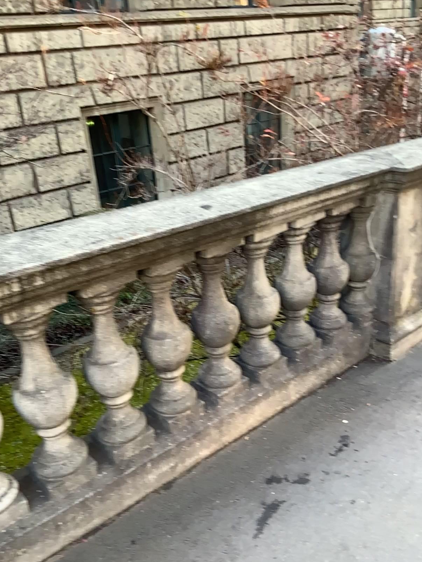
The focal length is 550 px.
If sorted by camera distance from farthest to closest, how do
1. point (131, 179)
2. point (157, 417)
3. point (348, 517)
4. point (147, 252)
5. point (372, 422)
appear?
point (131, 179) > point (372, 422) > point (157, 417) > point (348, 517) > point (147, 252)

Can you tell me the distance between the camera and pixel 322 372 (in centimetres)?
273

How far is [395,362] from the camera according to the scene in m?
2.96

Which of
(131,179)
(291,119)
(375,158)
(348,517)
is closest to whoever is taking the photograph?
(348,517)

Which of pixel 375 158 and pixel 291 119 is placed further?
pixel 291 119

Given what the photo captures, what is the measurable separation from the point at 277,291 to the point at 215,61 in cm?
106

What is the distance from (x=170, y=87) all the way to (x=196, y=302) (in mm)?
1096

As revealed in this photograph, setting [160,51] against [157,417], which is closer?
[157,417]

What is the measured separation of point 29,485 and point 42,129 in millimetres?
1317

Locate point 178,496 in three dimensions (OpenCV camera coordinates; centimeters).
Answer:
(-12, 82, 210)

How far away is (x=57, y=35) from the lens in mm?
2228

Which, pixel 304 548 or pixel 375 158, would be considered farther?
pixel 375 158

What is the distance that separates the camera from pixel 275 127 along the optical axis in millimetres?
3214

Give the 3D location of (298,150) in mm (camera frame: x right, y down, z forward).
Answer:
(472, -699, 2976)

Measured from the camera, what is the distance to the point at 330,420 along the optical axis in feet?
8.23

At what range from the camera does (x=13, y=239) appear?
1645mm

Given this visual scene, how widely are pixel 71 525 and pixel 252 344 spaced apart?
1074 mm

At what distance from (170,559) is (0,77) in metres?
1.79

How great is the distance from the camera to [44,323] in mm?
1736

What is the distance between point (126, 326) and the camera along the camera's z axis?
217 centimetres

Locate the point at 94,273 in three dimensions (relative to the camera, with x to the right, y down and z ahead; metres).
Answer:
(-0.36, -0.02, 1.71)

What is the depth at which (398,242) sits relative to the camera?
9.41 ft

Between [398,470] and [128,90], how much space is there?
6.63ft
